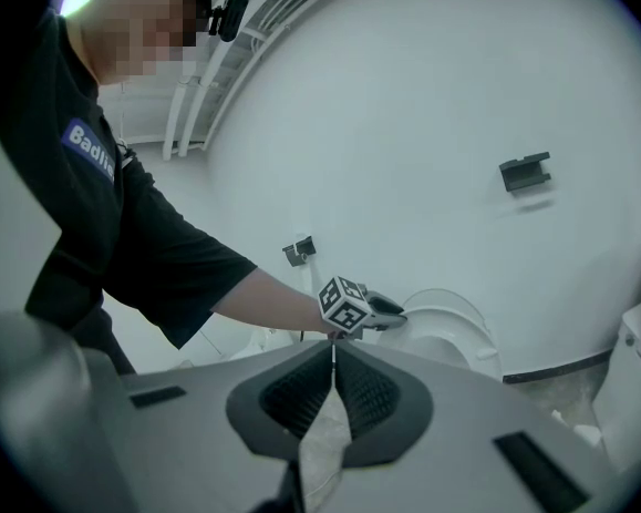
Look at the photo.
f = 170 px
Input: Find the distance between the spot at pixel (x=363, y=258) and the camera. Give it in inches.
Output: It's roughly 31.3 in from the lens.
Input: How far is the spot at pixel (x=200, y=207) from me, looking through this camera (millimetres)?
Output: The spot at pixel (x=200, y=207) sits about 1479 mm away.
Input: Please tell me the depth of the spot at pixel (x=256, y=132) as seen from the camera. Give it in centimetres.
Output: Somewhere near 99.0 cm.
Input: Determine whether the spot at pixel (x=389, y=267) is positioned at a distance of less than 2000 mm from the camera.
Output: Yes.
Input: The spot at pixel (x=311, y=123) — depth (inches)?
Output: It's roughly 29.1 in from the lens.
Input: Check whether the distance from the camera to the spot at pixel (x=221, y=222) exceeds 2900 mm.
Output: No.
